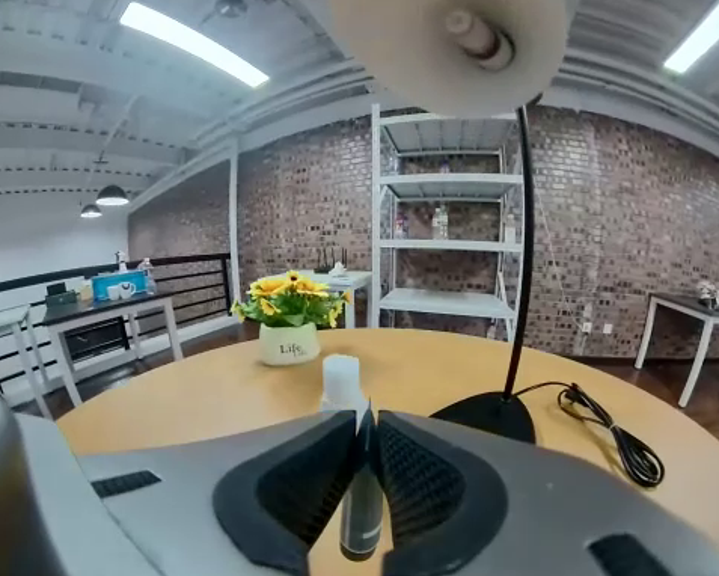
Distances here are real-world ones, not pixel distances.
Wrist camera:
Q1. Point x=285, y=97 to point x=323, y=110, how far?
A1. About 0.46 m

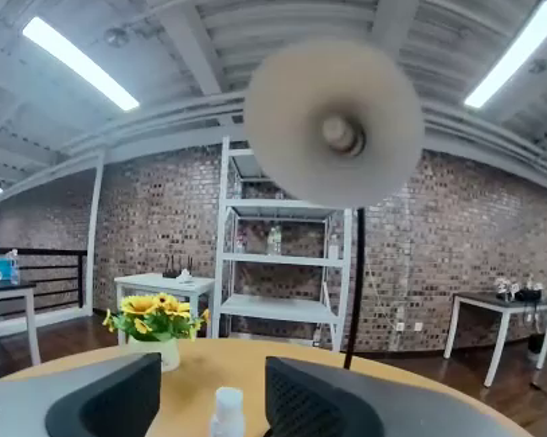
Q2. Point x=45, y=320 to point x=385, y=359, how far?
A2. About 4.22 m

